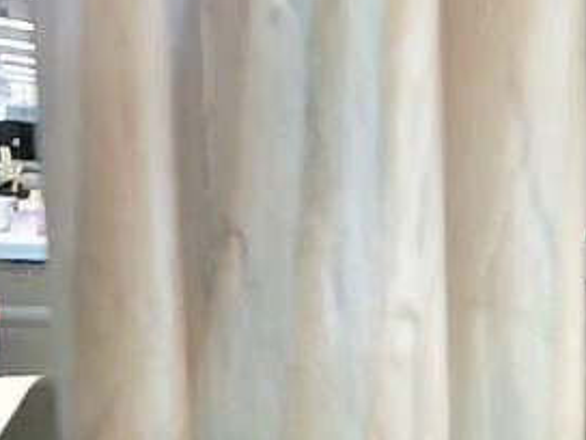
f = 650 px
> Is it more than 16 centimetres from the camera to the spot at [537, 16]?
No
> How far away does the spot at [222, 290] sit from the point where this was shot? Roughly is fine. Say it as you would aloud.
Six centimetres
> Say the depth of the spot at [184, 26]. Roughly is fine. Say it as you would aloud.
Seven centimetres
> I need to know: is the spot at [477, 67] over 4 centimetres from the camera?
Yes
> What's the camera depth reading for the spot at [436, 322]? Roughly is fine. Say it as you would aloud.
Six centimetres
